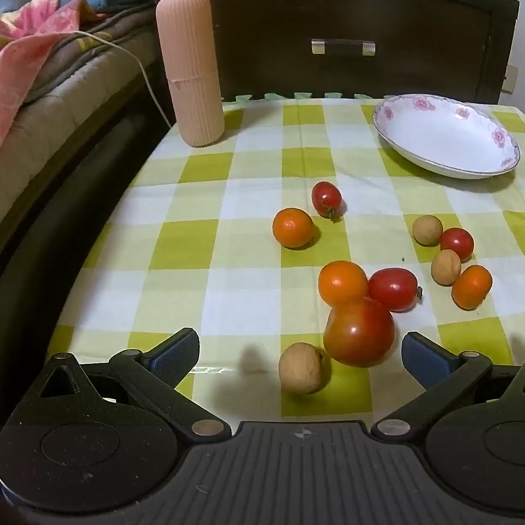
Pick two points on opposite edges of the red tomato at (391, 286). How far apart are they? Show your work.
Actual size ≈ 3.5 cm
Endpoints: (371, 276), (416, 299)
Size in pixels = √((416 − 371)² + (299 − 276)²) = 51 px
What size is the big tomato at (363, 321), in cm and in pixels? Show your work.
Actual size ≈ 4.2 cm
Endpoints: (349, 365), (371, 298)
Size in pixels = √((371 − 349)² + (365 − 298)²) = 71 px
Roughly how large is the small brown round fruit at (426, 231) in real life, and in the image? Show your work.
Actual size ≈ 2.6 cm
Endpoints: (422, 245), (432, 215)
Size in pixels = √((432 − 422)² + (245 − 215)²) = 32 px
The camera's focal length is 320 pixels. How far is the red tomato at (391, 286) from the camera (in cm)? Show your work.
Depth = focal length × actual size ÷ size in pixels = 320 × 3.5 ÷ 51 = 22.0 cm
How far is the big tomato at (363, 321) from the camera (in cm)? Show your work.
Depth = focal length × actual size ÷ size in pixels = 320 × 4.2 ÷ 71 = 18.9 cm
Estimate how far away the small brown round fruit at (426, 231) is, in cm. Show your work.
Depth = focal length × actual size ÷ size in pixels = 320 × 2.6 ÷ 32 = 26.0 cm
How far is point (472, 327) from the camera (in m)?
0.208
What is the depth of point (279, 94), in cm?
44.6
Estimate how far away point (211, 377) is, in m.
0.188
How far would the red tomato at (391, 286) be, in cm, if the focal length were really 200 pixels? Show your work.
Depth = focal length × actual size ÷ size in pixels = 200 × 3.5 ÷ 51 = 13.7 cm
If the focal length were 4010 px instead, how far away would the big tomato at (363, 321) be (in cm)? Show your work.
Depth = focal length × actual size ÷ size in pixels = 4010 × 4.2 ÷ 71 = 237.2 cm
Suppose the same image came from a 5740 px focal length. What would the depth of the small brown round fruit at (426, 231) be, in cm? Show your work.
Depth = focal length × actual size ÷ size in pixels = 5740 × 2.6 ÷ 32 = 466.4 cm
